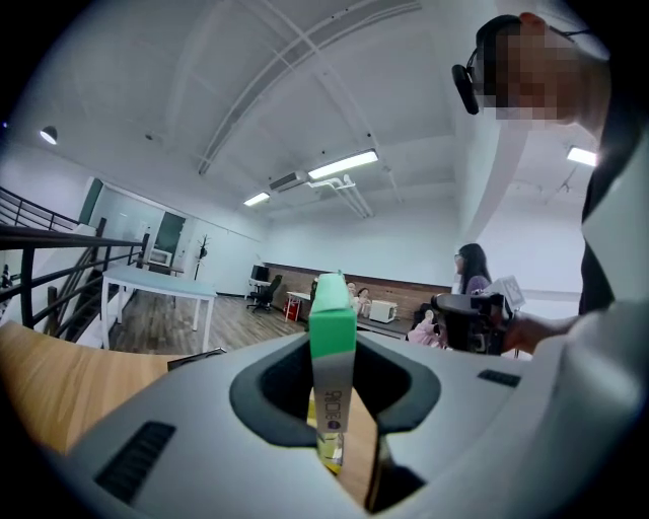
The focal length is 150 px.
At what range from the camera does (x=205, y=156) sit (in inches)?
109.94

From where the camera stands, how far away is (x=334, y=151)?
250.3cm

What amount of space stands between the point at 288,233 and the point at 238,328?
10.853ft

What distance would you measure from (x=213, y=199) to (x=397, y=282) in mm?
5650

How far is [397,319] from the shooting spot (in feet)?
7.542

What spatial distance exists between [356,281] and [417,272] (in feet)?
4.158

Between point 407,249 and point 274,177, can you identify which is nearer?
point 407,249

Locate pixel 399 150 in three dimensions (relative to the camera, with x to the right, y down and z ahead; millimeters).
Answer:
(1177, -1764, 2060)

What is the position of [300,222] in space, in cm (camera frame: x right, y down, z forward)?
(-83.1, -113.9, 474.2)

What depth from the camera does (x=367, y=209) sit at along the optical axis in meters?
3.109

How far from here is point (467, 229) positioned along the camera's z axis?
1.702 meters

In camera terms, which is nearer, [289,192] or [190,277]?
[289,192]

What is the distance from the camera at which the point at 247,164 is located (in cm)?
320.4

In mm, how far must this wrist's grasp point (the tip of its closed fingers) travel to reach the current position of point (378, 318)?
2109

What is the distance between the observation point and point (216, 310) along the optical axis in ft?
9.790

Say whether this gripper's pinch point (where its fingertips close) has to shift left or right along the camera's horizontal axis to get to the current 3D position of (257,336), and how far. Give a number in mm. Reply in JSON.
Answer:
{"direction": "left", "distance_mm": 1236}

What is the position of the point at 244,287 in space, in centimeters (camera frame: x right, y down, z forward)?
(-292.8, 104.3, 503.8)

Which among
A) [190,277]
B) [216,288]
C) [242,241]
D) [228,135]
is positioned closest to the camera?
[228,135]

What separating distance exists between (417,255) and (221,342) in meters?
3.574

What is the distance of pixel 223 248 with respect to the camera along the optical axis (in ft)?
14.624

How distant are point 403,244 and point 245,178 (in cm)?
446.4

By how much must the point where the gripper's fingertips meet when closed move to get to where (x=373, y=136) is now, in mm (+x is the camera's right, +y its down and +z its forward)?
(612, -1674, 1557)

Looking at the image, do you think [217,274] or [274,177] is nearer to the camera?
[274,177]

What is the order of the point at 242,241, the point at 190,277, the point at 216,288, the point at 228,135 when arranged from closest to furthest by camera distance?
the point at 228,135 < the point at 190,277 < the point at 216,288 < the point at 242,241

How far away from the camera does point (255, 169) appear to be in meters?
3.382

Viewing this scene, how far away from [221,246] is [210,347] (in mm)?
3760

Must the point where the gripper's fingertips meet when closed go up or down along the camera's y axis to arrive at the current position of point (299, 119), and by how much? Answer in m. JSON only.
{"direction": "up", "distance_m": 2.292}
